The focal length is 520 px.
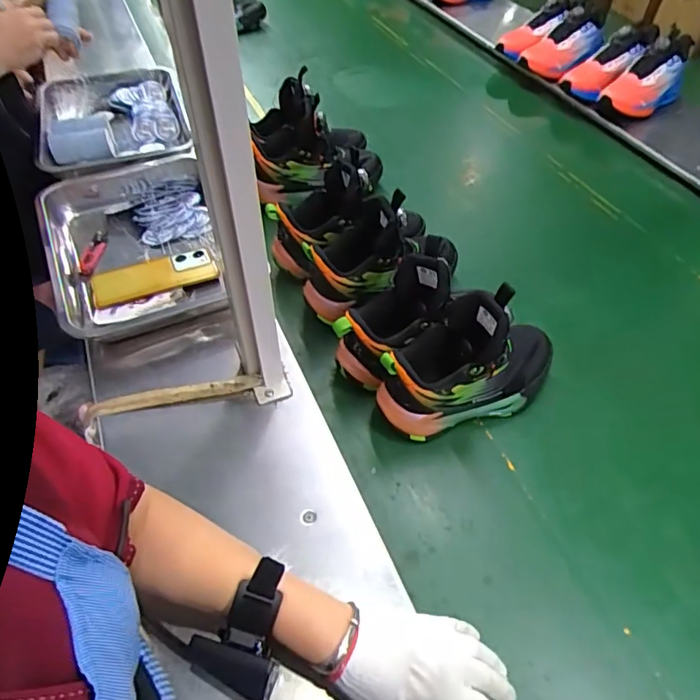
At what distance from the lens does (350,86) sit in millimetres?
1157

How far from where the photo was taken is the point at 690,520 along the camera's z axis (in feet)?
1.800

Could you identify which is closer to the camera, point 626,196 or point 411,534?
point 411,534

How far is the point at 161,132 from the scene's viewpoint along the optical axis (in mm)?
959

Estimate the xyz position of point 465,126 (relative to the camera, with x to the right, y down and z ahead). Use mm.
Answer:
(233, -454, 1061)

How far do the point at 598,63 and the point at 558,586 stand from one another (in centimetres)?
104.7

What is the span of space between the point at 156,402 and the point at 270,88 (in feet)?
3.009

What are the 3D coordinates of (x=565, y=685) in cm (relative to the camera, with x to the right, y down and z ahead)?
(18.9, 29.5, 46.1)

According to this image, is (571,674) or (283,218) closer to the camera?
(571,674)

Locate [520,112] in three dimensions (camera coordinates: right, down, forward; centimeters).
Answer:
(38.4, -53.5, 117.8)

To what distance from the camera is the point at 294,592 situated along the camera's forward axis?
415 mm

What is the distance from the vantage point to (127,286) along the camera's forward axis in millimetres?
712

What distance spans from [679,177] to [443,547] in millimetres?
861

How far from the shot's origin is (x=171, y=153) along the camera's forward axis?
86.5 centimetres

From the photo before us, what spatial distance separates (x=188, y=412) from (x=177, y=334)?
135 mm

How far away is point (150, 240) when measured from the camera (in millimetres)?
786

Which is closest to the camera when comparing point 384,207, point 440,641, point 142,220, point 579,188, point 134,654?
point 134,654

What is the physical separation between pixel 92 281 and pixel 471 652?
0.633 m

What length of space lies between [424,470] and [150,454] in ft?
0.986

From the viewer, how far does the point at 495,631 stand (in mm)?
487

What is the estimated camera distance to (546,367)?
660 millimetres

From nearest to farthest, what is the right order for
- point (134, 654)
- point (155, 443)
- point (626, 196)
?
point (134, 654), point (155, 443), point (626, 196)

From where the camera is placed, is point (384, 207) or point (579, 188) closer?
point (384, 207)
